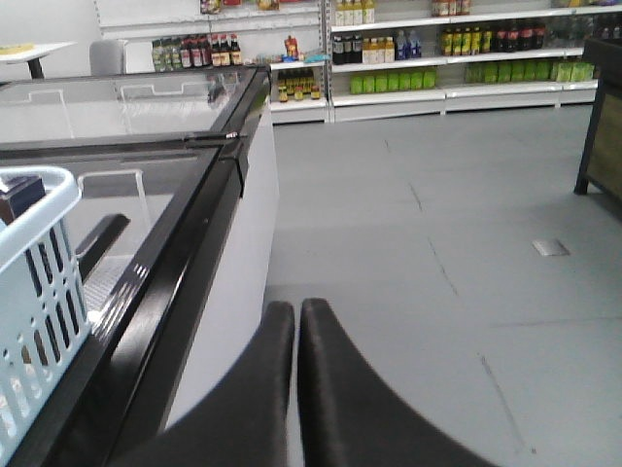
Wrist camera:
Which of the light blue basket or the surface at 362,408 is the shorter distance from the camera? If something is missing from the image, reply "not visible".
the surface at 362,408
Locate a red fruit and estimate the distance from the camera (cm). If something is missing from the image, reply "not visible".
not visible
